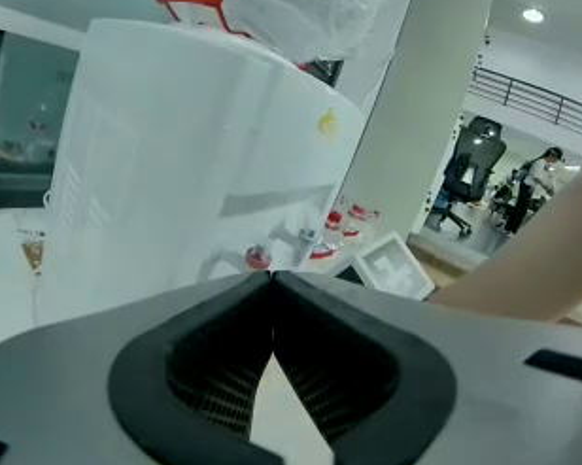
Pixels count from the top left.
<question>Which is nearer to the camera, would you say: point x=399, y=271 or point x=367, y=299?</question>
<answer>Point x=367, y=299.</answer>
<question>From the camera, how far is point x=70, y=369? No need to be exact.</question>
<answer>0.06 metres.</answer>
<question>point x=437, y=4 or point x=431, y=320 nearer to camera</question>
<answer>Point x=431, y=320.</answer>
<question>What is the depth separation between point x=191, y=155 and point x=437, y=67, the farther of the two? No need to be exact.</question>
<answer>1.12 metres.</answer>
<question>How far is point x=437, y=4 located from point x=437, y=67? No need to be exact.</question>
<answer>0.40 metres.</answer>
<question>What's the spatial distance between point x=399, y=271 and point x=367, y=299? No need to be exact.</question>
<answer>0.16 metres.</answer>
